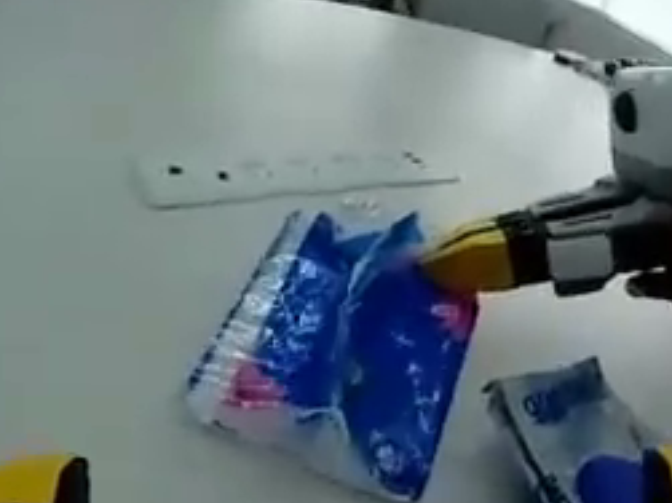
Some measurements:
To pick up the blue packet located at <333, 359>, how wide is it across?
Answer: 105 millimeters.
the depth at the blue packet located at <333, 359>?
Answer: 232 millimeters.
